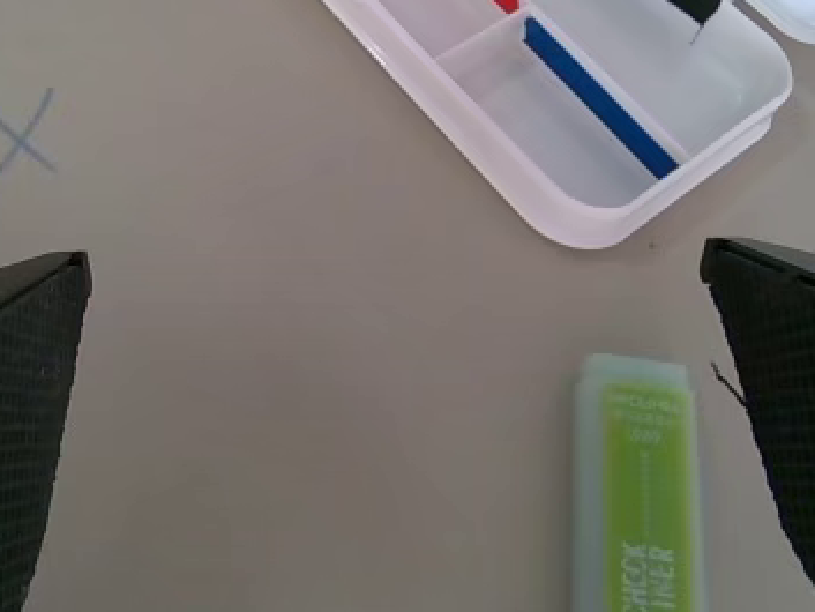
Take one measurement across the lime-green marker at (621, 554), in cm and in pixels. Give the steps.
Actual span ≈ 2.4 cm
Edge pixels: (573, 554), (698, 554)
Span in pixels = 698 − 573 = 125 px
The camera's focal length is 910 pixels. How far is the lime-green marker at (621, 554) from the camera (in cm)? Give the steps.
Distance = focal length × actual span / span in pixels = 910 × 2.4 / 125 = 17.5 cm
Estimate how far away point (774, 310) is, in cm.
8.9
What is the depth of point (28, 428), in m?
0.083
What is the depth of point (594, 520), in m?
0.187
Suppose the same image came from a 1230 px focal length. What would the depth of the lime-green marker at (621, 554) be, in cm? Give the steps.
Distance = focal length × actual span / span in pixels = 1230 × 2.4 / 125 = 23.6 cm
